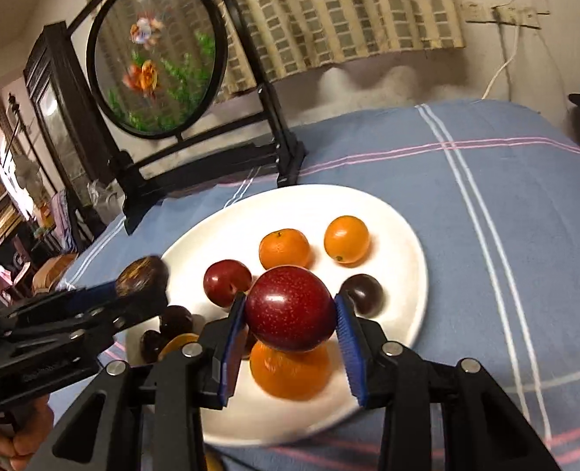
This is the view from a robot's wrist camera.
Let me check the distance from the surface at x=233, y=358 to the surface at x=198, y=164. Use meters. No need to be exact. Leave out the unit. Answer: 0.41
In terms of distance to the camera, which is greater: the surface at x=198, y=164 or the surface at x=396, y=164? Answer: surface at x=198, y=164
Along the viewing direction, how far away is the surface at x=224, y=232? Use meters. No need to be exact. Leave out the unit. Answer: 0.29
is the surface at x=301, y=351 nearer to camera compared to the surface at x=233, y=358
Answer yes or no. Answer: no
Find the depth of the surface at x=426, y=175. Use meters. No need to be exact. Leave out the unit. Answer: 0.26
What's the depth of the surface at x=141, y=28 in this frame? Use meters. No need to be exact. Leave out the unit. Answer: 0.27
